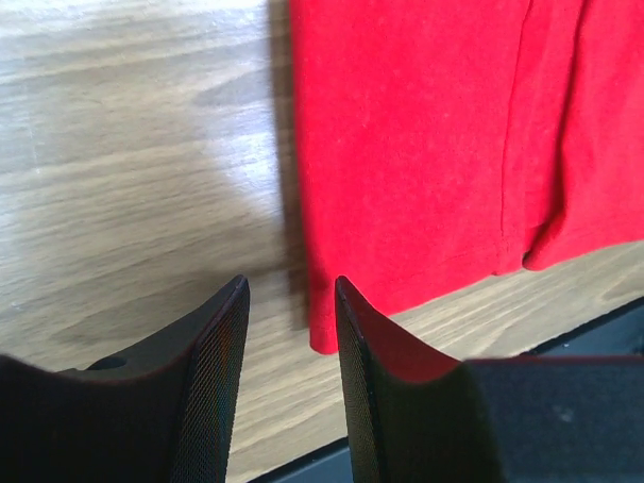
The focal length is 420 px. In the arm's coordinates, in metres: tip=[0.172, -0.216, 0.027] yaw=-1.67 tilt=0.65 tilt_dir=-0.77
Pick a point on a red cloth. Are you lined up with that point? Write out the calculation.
Red cloth: at (470, 105)
Going straight down, the gripper lands at: (272, 266)
Offset right in the image ≈ 0.086 m
Offset up in the image ≈ 0.058 m
Image right, in the arm's axes = (cos(yaw), sin(yaw)) = (cos(-1.67), sin(-1.67)) = (-0.099, -0.995)
Image up, in the arm's axes = (-sin(yaw), cos(yaw)) = (0.995, -0.099)
Move = offset right × image right + offset up × image up = 0.086 × (-0.099, -0.995) + 0.058 × (0.995, -0.099) = (0.049, -0.091) m
Goal = tip + move = (0.172, -0.216) + (0.049, -0.091) = (0.221, -0.307) m
Distance to move = √(0.049² + (-0.091)²) = 0.103 m
Lined up (within 0.02 m)? 0.103 ≥ 0.02, so no
